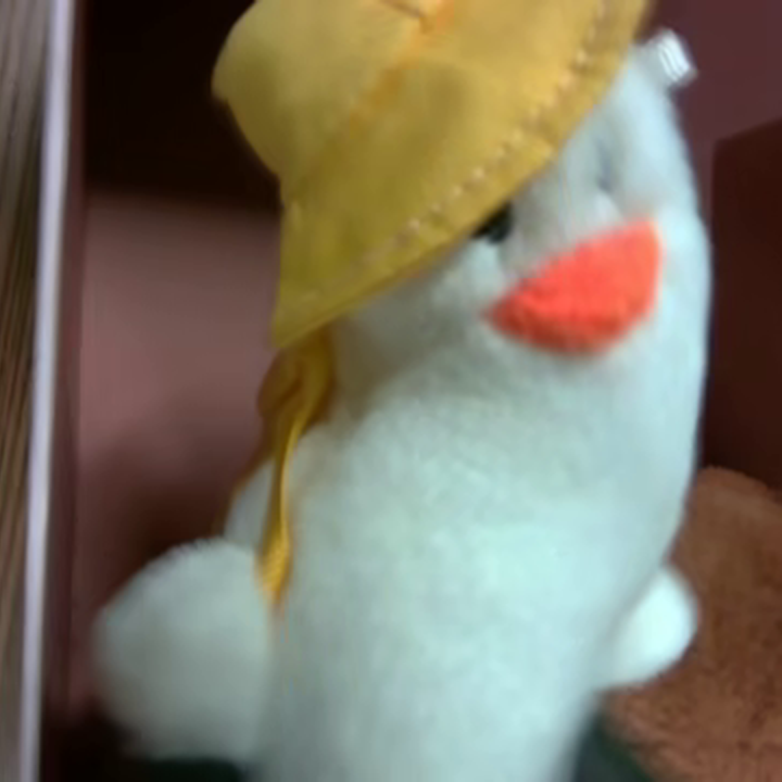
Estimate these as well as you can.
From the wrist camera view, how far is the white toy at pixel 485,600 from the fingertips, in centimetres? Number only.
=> 3.5
